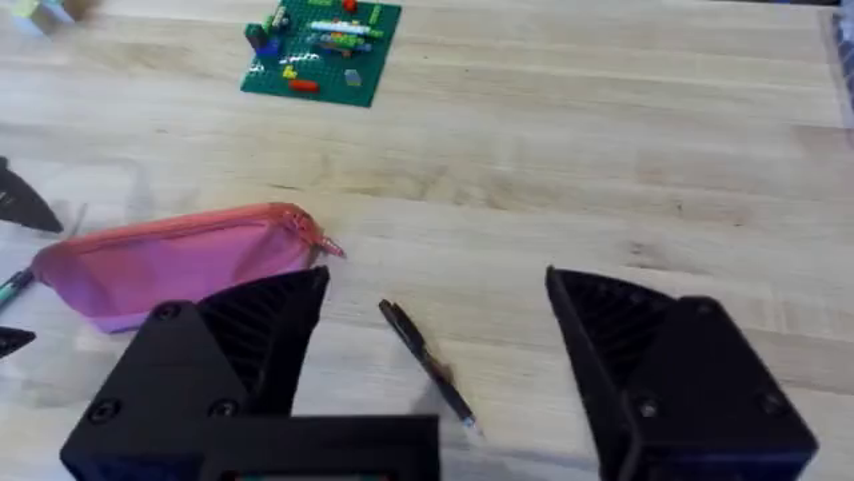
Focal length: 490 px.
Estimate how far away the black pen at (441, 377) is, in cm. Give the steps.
True size ~ 13.9 cm
Endpoints: (384, 299), (478, 428)
Size in the image = sqrt((478 - 384)**2 + (428 - 299)**2) = 160 px
Depth = focal length * true size / size in the image = 490 * 13.9 / 160 = 42.6 cm
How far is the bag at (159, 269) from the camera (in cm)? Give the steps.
True size ~ 22.8 cm
Endpoints: (59, 293), (321, 231)
Size in the image = sqrt((321 - 59)**2 + (293 - 231)**2) = 269 px
Depth = focal length * true size / size in the image = 490 * 22.8 / 269 = 41.5 cm
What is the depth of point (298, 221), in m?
0.430
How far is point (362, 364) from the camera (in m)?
0.437
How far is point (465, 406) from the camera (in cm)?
40.9
